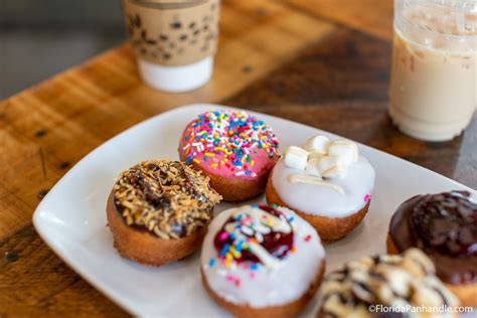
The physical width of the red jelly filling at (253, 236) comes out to 44 mm.
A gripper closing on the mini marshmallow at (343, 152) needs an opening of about 15 mm.
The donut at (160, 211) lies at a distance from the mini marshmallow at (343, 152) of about 120 mm.
